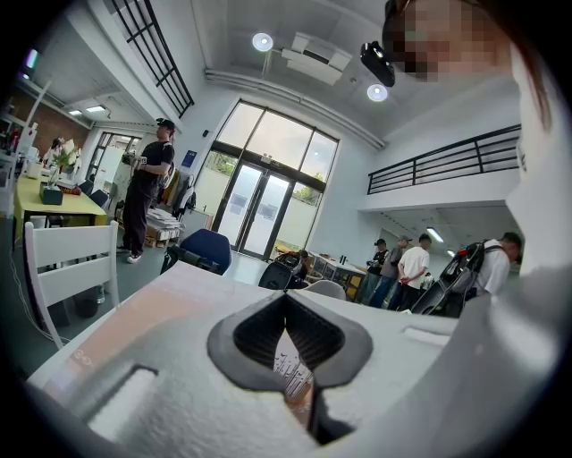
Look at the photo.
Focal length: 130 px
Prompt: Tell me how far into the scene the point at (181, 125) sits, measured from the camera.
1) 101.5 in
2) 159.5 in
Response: 1

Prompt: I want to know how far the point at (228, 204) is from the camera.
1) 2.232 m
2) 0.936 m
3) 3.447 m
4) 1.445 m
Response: 3

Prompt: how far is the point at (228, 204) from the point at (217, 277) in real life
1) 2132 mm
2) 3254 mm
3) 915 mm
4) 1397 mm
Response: 2

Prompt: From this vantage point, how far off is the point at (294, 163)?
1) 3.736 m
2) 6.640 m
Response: 1

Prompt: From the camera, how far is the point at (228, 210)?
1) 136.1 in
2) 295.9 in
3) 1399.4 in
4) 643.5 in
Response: 1

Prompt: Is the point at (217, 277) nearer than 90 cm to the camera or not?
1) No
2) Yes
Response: 2

